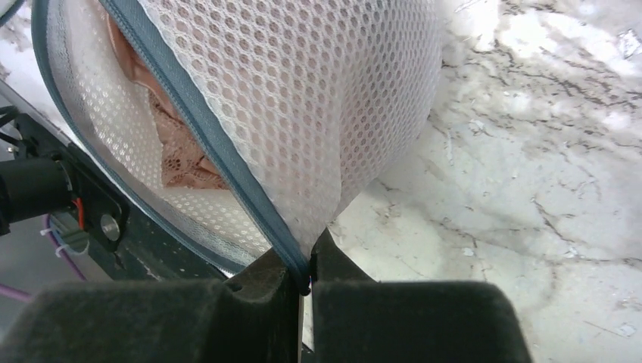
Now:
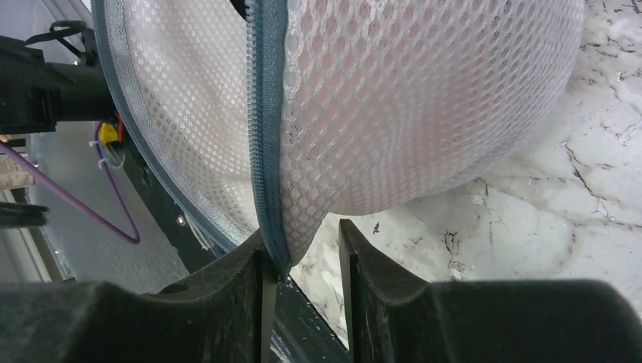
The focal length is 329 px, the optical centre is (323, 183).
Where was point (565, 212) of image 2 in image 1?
[544, 255]
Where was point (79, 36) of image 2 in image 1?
[12, 123]
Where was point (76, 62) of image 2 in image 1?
[12, 150]
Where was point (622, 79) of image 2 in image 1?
[568, 146]
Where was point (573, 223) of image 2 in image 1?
[552, 263]
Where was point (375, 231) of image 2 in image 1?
hidden
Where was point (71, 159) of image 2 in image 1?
[17, 249]
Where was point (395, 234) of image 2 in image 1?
hidden
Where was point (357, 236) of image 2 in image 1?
on the gripper
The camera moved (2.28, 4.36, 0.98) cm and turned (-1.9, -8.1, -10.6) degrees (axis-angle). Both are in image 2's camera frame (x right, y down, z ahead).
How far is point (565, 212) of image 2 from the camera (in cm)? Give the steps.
In image 1: (544, 255)
Lens distortion: small
Without the rotation = (544, 255) rotated by (1.9, 8.1, 10.6) degrees = (597, 299)
Disparity in y = 299 - 212 = 87 px
Pixels from centre = 299 - 183 = 116 px
Depth = (focal length * move down - pixels from centre * move ahead) / disparity = (329 * 4.36 - 116 * 0.98) / 87 = (1434.44 - 113.68) / 87 = 1320.76 / 87 = 15.2 cm
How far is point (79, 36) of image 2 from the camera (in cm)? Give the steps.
In image 1: (12, 123)
Lens distortion: small
Without the rotation = (12, 123) rotated by (1.9, 8.1, 10.6) degrees = (103, 72)
Disparity in y = 72 - 36 = 36 px
Pixels from centre = 72 - 183 = -111 px
Depth = (focal length * move down - pixels from centre * move ahead) / disparity = (329 * 4.36 - (-111) * 0.98) / 36 = (1434.44 - (-108.78)) / 36 = 1543.22 / 36 = 42.9 cm
